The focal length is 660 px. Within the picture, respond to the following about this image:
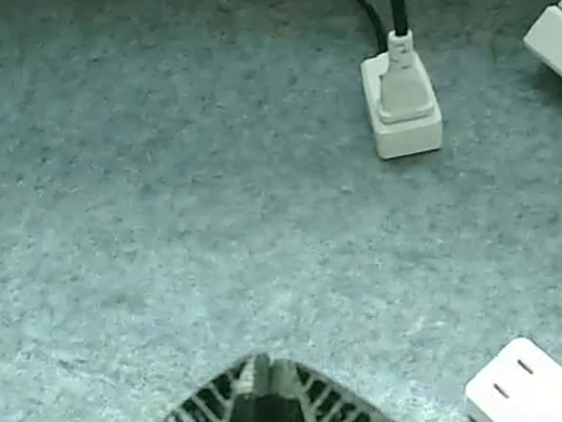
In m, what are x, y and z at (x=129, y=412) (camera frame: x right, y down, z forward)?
(-0.059, 0.079, 0.262)

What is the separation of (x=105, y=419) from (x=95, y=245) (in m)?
0.09

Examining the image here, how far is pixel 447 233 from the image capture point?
10.82 inches

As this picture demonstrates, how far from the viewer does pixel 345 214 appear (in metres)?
0.29

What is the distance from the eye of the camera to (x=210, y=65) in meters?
0.37

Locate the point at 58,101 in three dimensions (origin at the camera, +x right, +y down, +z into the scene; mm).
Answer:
(-122, -60, 378)

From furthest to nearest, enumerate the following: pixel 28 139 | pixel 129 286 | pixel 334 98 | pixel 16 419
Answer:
pixel 28 139 → pixel 334 98 → pixel 129 286 → pixel 16 419

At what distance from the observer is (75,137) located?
359 millimetres

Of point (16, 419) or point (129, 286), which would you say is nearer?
point (16, 419)

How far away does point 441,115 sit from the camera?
1.024ft

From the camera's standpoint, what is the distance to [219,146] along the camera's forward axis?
33.2cm

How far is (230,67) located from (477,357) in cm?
20.5

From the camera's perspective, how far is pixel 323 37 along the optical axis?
14.17 inches

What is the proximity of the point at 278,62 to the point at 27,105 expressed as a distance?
0.465ft

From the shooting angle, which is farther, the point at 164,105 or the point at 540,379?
the point at 164,105

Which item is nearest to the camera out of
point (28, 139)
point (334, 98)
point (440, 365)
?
point (440, 365)

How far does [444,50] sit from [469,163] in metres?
0.07

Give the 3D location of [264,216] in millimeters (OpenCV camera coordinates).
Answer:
(-7, 2, 302)

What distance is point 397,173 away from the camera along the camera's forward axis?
299mm

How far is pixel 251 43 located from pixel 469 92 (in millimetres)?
124

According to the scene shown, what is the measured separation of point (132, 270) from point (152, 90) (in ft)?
0.37

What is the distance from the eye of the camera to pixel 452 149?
0.981 feet
